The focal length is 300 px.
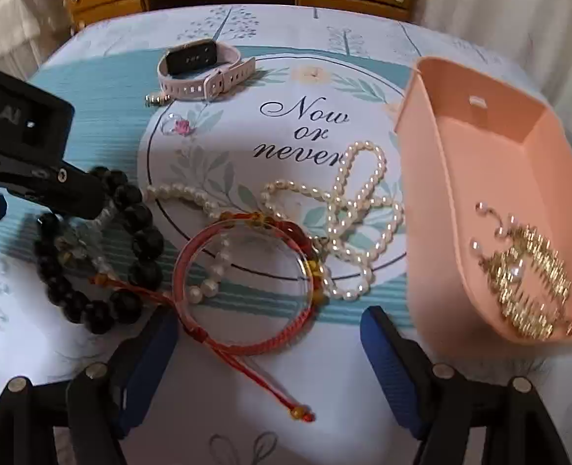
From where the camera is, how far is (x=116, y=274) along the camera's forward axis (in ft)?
0.414

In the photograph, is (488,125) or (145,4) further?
(145,4)

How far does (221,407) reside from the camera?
104mm

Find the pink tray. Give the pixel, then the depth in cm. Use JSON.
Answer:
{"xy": [430, 206], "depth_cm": 12.0}

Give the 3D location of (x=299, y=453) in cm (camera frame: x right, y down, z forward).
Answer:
(0.7, 8.8, 9.6)

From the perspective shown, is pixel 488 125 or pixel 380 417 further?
pixel 488 125

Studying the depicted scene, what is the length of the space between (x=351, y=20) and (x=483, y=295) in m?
0.321

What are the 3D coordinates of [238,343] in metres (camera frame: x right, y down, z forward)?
(-0.019, 0.046, 0.118)

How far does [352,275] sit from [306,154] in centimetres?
7.5

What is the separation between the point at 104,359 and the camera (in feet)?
0.357

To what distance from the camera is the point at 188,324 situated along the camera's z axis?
0.116 meters

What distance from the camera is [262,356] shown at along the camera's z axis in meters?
0.116

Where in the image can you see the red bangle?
(244, 285)

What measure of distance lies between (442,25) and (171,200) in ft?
2.354

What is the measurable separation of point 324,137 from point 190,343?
0.451 feet

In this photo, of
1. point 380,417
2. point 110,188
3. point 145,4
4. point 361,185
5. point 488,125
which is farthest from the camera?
point 145,4

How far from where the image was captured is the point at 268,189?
155 millimetres

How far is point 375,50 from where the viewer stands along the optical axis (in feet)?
0.807

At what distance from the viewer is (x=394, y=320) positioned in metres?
0.125
